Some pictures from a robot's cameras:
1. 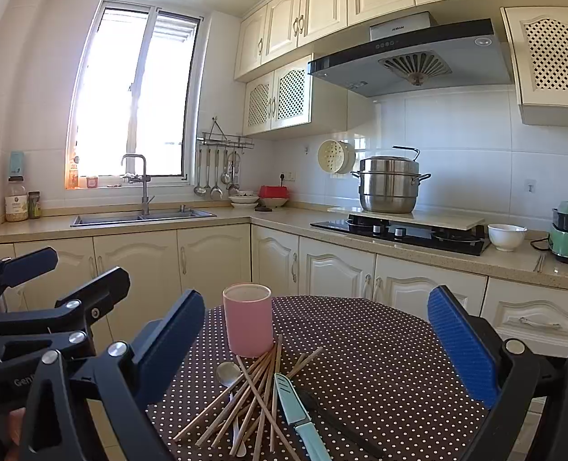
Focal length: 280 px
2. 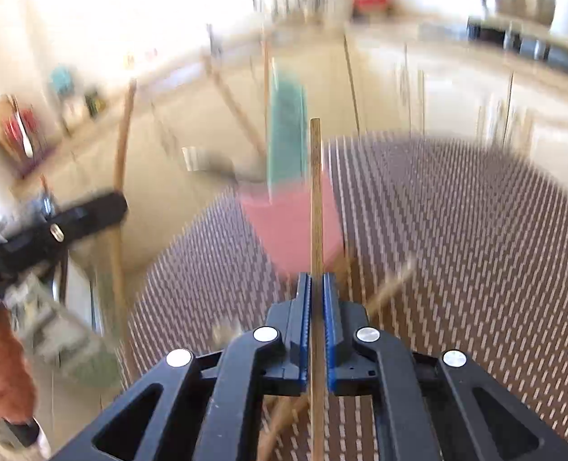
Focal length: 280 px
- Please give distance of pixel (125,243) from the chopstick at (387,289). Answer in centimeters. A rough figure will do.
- I'd say 142 centimetres.
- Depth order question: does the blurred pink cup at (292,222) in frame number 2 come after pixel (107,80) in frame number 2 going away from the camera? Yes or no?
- No
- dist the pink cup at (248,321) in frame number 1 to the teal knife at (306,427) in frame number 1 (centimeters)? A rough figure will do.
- About 20 centimetres, straight-line.
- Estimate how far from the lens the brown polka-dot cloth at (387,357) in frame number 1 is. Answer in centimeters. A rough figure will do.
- It's 43 centimetres away.
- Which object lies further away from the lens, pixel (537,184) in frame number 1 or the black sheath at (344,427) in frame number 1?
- Pixel (537,184) in frame number 1, I'd say.
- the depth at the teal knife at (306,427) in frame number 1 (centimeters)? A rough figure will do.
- Roughly 27 centimetres from the viewpoint.
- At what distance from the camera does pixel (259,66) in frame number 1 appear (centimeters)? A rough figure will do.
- 167 centimetres from the camera.
